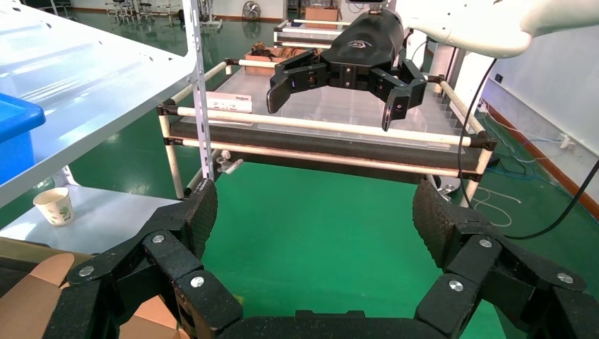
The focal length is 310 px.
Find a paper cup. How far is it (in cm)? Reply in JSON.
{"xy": [53, 205], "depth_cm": 76.1}
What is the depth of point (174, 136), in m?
1.072
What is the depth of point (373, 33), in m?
0.358
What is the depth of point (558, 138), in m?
2.273
